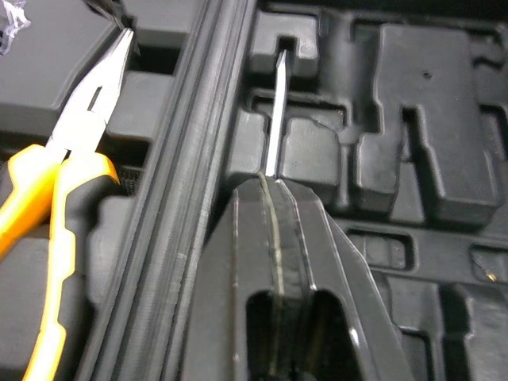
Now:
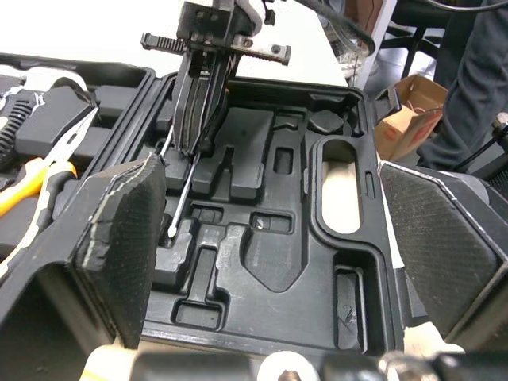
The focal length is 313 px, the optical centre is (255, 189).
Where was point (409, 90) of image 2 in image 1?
out of view
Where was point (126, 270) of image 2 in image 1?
on the gripper
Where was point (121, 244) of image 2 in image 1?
on the gripper
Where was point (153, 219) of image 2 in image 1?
on the gripper
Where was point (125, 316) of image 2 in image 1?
on the gripper
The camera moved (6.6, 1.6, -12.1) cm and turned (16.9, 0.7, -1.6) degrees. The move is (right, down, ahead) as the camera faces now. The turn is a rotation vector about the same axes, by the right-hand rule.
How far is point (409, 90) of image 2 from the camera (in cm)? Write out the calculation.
Same point in image 1: out of view, so can't triangulate
Depth ≈ 119.7 cm
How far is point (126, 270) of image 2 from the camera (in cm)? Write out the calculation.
Same point in image 1: it moves with the camera, so can't triangulate
Depth ≈ 6.6 cm
